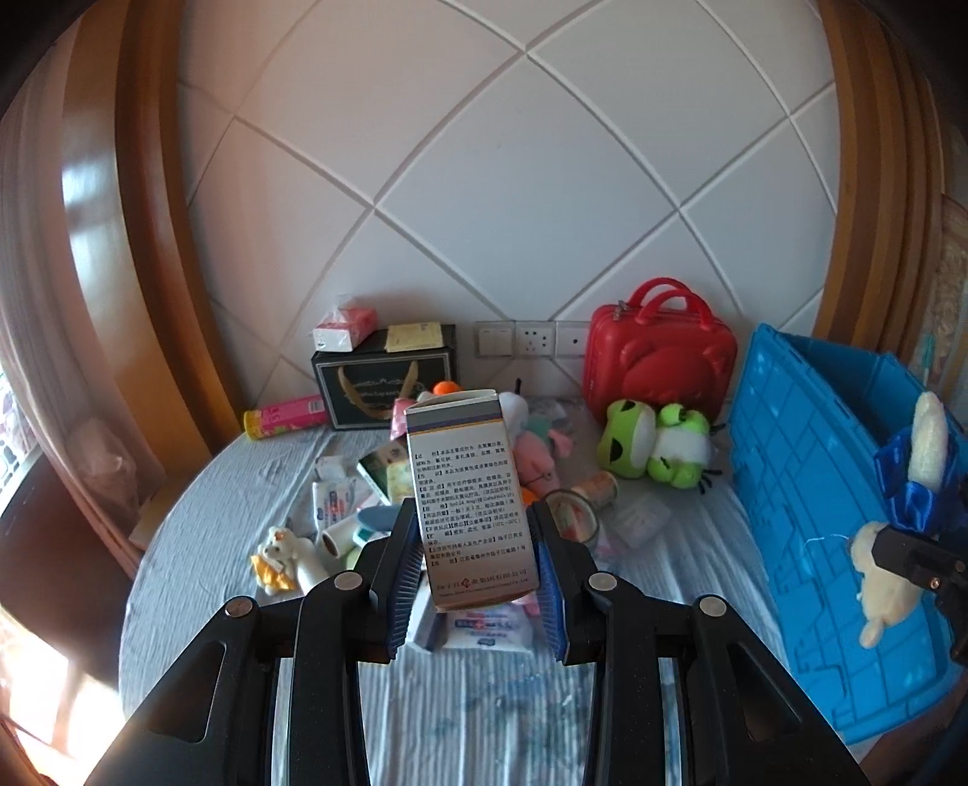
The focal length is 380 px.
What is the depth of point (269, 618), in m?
0.068
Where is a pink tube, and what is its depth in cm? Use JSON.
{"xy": [285, 415], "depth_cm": 74.5}
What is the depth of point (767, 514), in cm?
40.0
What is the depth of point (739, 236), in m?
0.596
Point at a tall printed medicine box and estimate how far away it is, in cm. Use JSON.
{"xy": [469, 496], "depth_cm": 10.3}
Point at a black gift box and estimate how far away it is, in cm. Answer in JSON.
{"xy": [385, 378], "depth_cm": 69.7}
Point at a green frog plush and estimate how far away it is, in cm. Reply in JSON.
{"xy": [662, 447], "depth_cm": 58.8}
